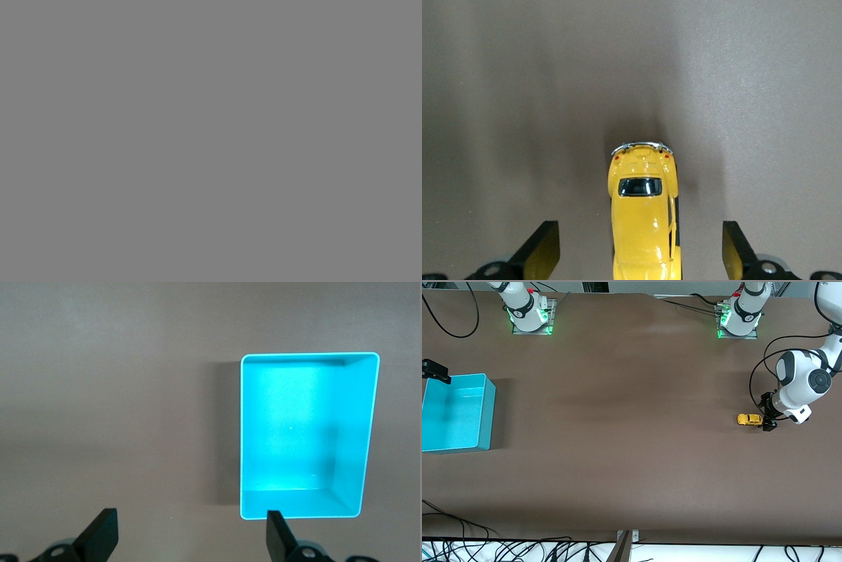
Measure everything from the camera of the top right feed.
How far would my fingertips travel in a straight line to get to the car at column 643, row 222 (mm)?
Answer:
About 4 millimetres.
